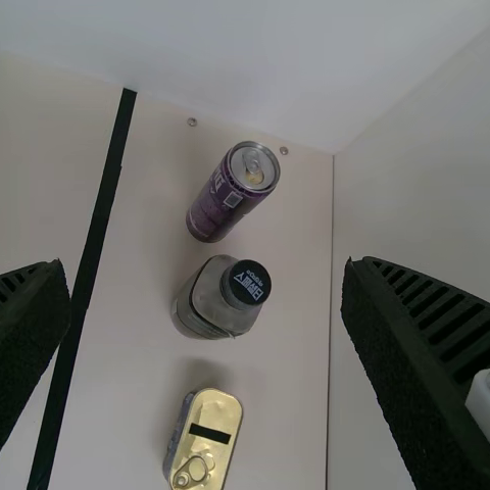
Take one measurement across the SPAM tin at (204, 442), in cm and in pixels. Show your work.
Actual size ≈ 6.0 cm
Endpoints: (173, 434), (231, 449)
Size in pixels = sqrt((231 - 173)^2 + (449 - 434)^2) = 60 px
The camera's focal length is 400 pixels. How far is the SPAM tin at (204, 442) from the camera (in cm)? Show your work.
Depth = focal length * actual size / size in pixels = 400 * 6.0 / 60 = 40.0 cm
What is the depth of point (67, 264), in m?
0.435
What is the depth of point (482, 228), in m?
0.346
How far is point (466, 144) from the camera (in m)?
0.383
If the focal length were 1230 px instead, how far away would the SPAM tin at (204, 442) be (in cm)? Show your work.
Depth = focal length * actual size / size in pixels = 1230 * 6.0 / 60 = 123.0 cm
